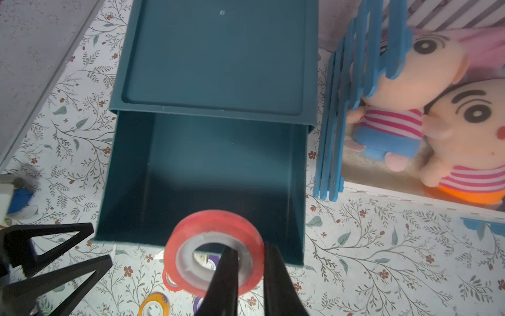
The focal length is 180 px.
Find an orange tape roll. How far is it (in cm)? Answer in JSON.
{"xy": [155, 305], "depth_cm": 33.7}
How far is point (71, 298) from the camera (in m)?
0.195
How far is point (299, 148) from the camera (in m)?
0.185
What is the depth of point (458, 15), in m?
0.264
